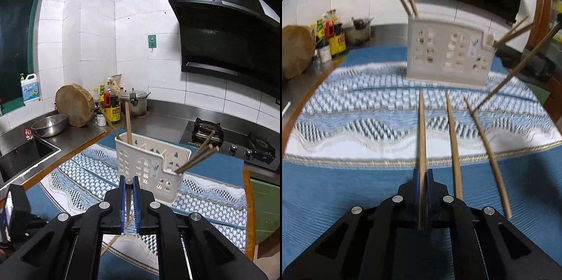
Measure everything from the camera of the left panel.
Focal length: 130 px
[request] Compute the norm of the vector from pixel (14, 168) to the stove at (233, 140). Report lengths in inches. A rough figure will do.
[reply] 53 inches
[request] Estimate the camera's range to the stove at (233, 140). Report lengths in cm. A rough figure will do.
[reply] 74 centimeters
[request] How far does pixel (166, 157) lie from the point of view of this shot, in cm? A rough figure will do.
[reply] 34 centimeters
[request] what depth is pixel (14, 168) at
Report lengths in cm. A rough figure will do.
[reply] 46 centimeters
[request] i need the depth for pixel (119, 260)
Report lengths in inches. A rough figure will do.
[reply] 7 inches
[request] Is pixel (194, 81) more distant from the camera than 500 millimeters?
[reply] yes
